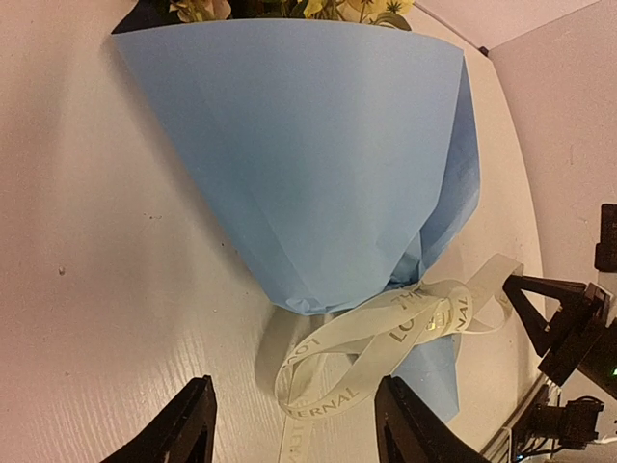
[request] Should a helper move the cream ribbon at pixel (397,320) left or right, as seen here, to put it in line with the gripper?
[reply] left
[request] Image question: is the cream ribbon at pixel (397,320) up or down from the blue paper at pixel (322,135)?
[reply] down
[request] Benchmarked against the blue paper at pixel (322,135), is the cream ribbon at pixel (397,320) farther or closer from the viewer's standpoint?
[reply] farther
